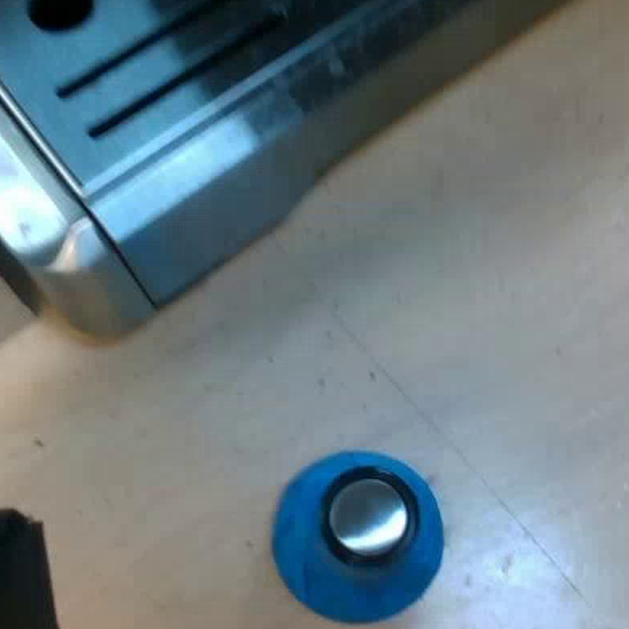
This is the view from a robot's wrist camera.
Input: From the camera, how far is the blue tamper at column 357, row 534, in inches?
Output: I'd say 9.0 inches.
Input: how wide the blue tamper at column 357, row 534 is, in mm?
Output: Around 50 millimeters, I'd say.
